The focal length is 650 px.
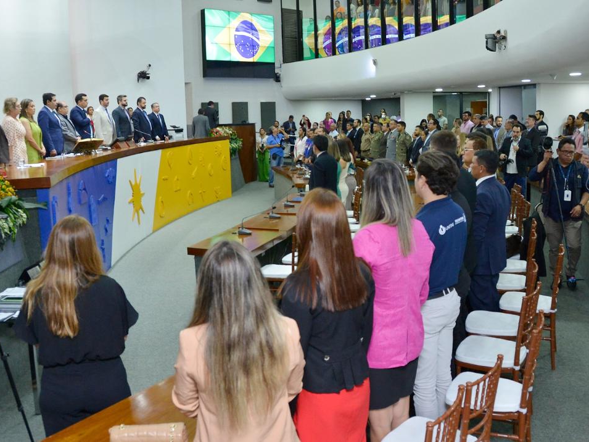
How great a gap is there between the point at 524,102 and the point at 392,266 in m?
17.3

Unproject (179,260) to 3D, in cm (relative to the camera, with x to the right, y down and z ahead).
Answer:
(-144, 50, 813)

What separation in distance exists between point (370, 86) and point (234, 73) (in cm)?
527

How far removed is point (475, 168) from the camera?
4518 millimetres

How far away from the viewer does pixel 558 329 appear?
5415 millimetres

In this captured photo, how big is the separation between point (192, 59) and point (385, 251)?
64.8 feet

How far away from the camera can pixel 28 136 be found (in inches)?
303

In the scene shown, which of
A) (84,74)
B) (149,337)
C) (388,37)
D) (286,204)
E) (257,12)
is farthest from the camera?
(257,12)

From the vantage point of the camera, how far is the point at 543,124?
11.8 m

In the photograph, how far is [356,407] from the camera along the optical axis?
2455 millimetres

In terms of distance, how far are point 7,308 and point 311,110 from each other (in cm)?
2234

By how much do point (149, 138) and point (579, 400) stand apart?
9.60 meters

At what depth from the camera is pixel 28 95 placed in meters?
10.9

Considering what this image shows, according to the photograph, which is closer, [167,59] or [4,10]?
[4,10]

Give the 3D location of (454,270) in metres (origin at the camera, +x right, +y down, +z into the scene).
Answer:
(0.80, 0.24, 3.25)

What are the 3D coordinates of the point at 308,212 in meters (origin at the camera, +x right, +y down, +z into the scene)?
(0.05, -0.03, 2.38)

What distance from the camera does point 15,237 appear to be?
449cm

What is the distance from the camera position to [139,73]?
1448cm

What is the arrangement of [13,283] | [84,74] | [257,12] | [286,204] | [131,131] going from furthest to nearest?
1. [257,12]
2. [84,74]
3. [131,131]
4. [286,204]
5. [13,283]

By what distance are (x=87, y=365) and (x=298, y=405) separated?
876mm

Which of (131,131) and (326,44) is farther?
(326,44)

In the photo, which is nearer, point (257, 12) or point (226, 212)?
point (226, 212)

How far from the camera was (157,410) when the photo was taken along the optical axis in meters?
2.58
